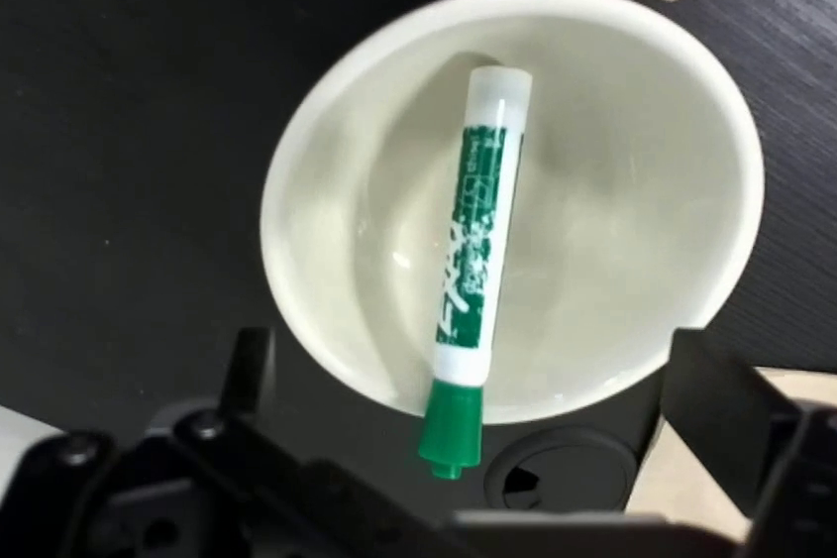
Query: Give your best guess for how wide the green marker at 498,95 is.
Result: 1.6 centimetres
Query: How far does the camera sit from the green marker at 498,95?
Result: 21.0 centimetres
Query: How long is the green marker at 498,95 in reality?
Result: 12.3 centimetres
